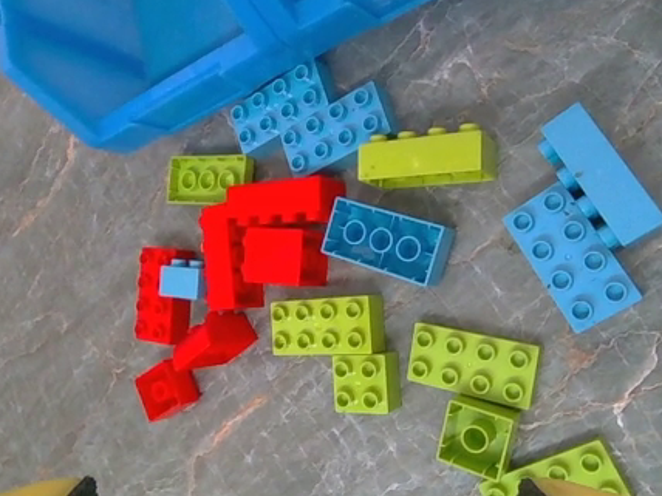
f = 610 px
If you stretched a string from the loose bricks near <328, 326> straight to point <232, 254>, how long would it be? [millimetres] No need to be exact. -> 73
does the loose bricks near <328, 326> exceed 200 mm in distance from the camera
Return a boolean. -> True
For this image, determine the depth of point <232, 254>. [millimetres] No need to be exact. -> 357
ok so point <195, 2> and point <508, 376>, which one is further away from the camera in this shot -> point <195, 2>
Verify: point <288, 306> has smaller depth from the camera than point <163, 64>. Return a boolean. -> True
Hey, which is nearer the camera, point <435, 489> or point <138, 180>? -> point <435, 489>
